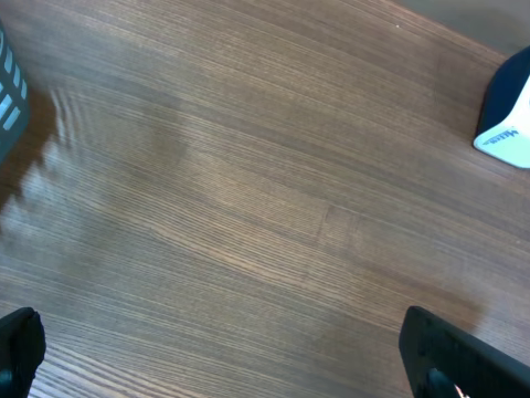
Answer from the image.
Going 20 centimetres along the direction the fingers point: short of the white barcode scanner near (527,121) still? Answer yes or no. Yes.
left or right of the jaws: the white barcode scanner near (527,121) Easy: right.
